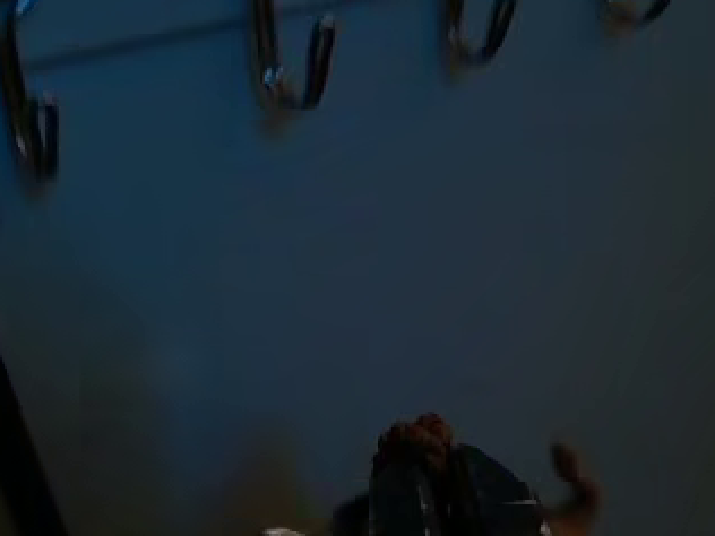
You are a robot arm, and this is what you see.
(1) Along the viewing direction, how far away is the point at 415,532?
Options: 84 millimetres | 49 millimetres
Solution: 84 millimetres
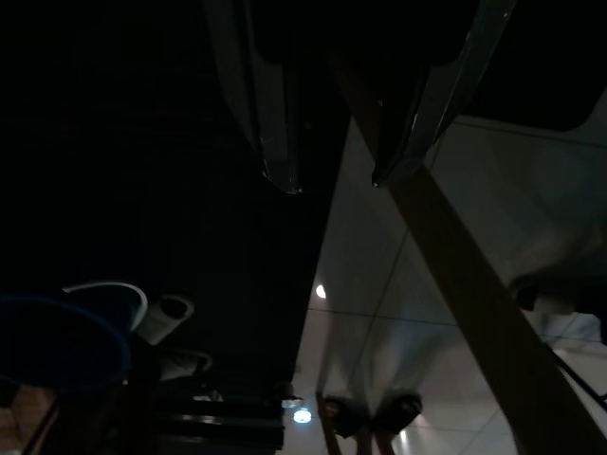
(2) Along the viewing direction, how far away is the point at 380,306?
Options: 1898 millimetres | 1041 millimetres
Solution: 1041 millimetres
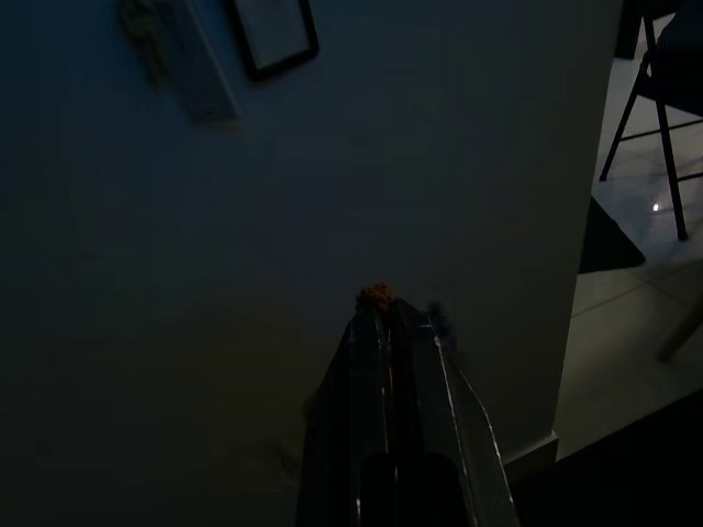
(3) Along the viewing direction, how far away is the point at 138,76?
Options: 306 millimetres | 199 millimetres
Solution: 306 millimetres
